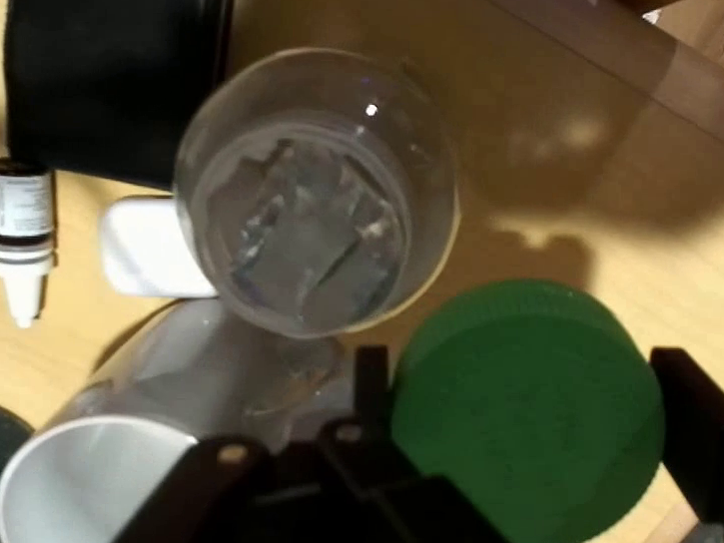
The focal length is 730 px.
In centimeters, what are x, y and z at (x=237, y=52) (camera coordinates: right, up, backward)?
(-5.2, 9.1, -31.1)

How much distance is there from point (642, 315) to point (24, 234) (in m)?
0.28

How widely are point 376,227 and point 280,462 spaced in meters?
0.06

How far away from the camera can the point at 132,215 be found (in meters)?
0.32

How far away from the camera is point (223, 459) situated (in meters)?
0.11

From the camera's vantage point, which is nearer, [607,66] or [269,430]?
[269,430]

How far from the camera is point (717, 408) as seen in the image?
131mm

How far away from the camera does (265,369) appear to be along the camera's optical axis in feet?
0.94

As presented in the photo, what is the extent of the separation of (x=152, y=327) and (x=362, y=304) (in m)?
0.17

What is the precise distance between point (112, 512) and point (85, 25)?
18.9 centimetres

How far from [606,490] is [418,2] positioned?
216 mm

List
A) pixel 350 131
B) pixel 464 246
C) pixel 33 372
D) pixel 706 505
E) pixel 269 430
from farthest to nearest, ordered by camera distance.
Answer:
pixel 33 372
pixel 464 246
pixel 269 430
pixel 350 131
pixel 706 505

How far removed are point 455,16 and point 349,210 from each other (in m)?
0.17

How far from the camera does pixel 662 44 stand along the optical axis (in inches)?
11.84

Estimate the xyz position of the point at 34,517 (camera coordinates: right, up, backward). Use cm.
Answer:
(-11.2, -8.5, -25.1)

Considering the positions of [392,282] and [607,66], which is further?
[607,66]

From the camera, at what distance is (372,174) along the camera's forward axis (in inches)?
6.43

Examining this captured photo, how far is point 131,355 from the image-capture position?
284 millimetres

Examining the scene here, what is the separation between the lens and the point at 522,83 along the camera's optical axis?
1.011ft

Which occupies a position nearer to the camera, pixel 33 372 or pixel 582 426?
pixel 582 426

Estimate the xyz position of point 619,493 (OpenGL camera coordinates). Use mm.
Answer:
(56, -48, -155)

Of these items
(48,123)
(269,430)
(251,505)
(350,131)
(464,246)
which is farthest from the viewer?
(464,246)

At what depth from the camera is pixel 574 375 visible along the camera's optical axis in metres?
0.15
